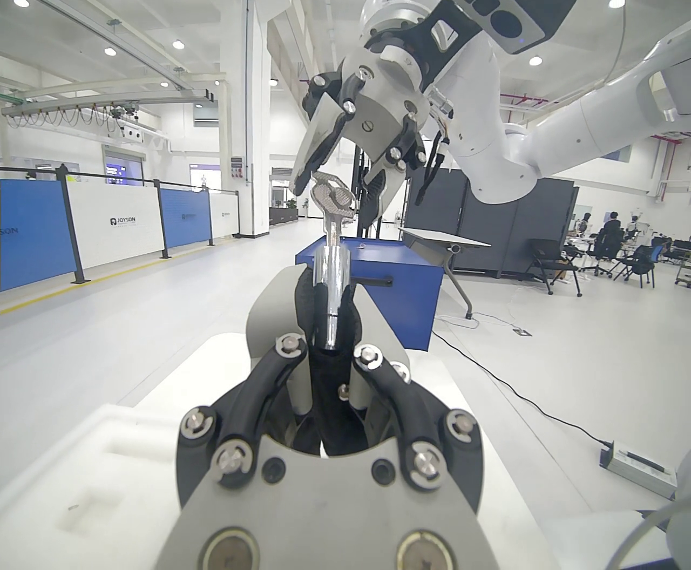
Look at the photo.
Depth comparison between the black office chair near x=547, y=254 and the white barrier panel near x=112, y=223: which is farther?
The black office chair

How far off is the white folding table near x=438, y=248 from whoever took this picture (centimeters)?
257.6 centimetres

